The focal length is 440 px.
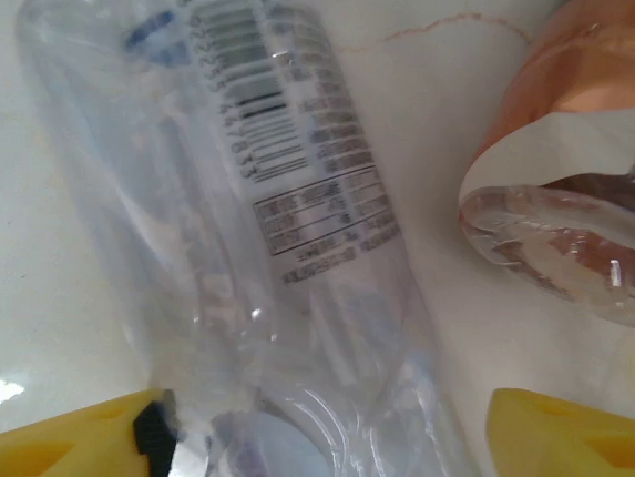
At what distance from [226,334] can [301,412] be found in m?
0.030

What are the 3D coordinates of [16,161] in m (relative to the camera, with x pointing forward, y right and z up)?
(0.110, -0.076, 0.019)

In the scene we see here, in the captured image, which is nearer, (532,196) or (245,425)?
(532,196)

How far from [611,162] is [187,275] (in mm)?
95

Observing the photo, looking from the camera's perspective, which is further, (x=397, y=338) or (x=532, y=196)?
(x=397, y=338)

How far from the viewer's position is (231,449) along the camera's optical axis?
0.116 meters

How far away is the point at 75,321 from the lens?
11.2cm

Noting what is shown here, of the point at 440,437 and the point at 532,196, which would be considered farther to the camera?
the point at 440,437

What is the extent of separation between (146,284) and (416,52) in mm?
94

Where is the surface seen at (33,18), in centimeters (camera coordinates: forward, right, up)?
(10.9, -7.0, 5.4)

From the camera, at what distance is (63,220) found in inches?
4.37

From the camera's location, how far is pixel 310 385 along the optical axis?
118 millimetres

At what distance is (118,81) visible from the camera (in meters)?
0.110

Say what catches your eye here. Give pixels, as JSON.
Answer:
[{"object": "clear bottle", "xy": [267, 239]}]

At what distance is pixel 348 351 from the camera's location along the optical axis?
119 mm

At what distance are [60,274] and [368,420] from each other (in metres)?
0.091

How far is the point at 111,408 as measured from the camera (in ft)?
0.267

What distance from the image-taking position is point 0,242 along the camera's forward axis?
0.110 meters
